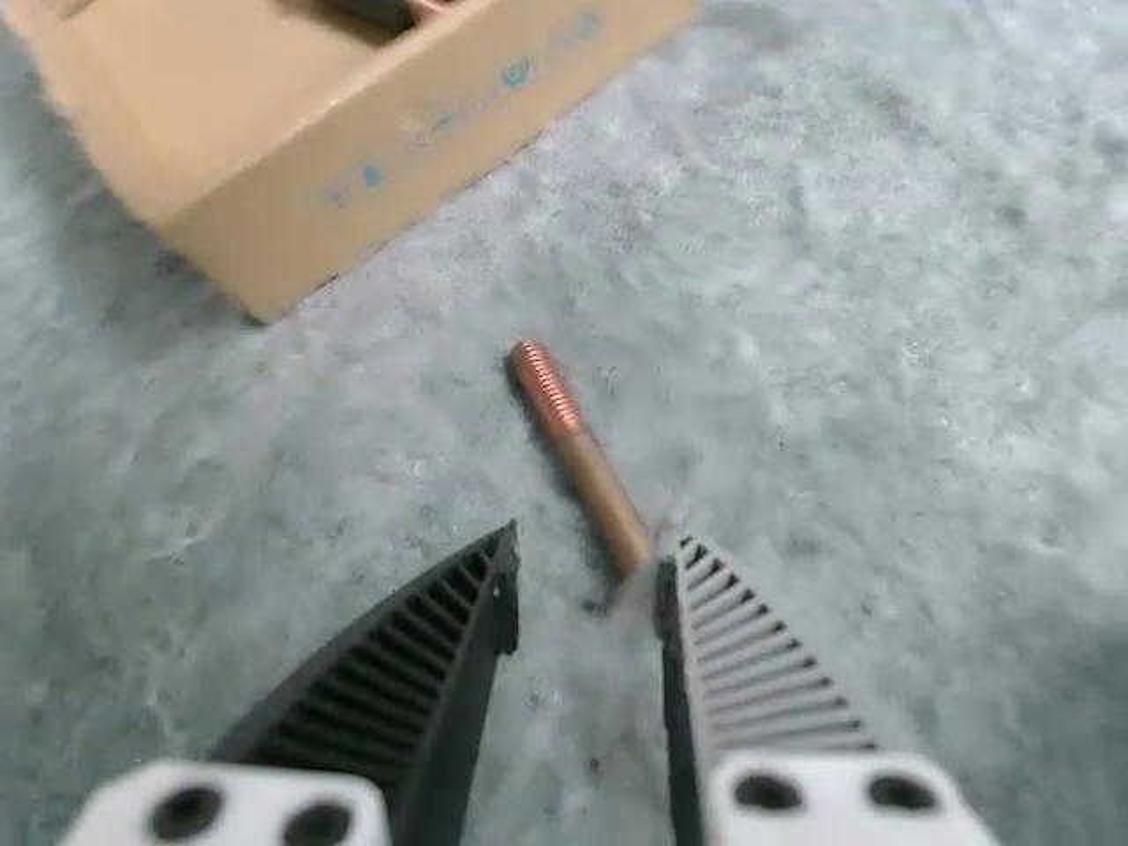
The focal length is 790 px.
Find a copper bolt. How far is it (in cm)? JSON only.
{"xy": [578, 459], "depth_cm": 18.8}
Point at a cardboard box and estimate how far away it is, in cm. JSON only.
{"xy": [353, 159], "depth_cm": 19.0}
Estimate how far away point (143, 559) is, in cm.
20.1
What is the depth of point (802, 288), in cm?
19.8
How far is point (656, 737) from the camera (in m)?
0.170
